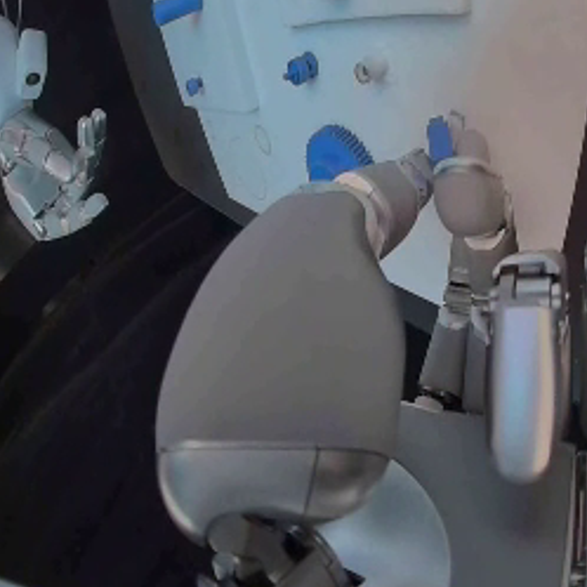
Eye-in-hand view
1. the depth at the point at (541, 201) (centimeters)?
About 12.0 centimeters.
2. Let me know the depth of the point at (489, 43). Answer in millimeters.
About 97 millimeters.
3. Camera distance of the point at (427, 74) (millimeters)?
About 129 millimeters.
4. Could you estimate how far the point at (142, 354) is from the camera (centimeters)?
About 69.9 centimeters.
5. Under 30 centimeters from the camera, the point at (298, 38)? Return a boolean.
True
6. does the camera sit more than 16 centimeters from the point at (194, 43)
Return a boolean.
True
